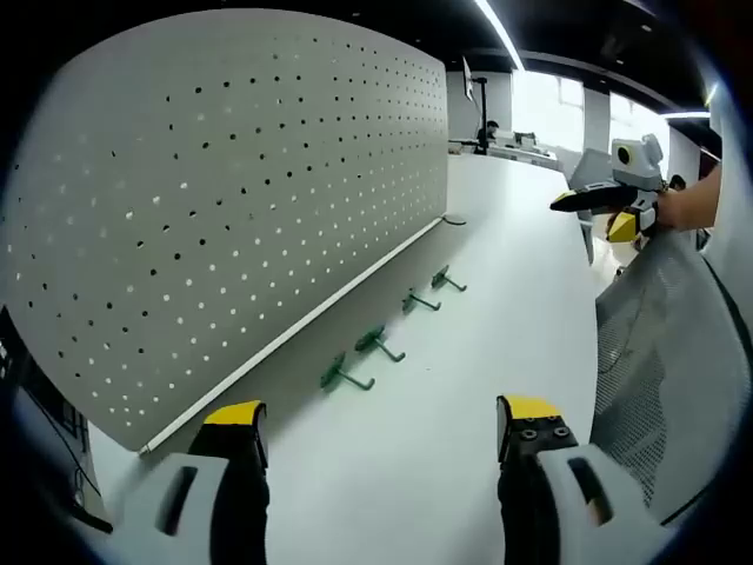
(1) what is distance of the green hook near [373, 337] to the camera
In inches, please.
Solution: 10.7 inches
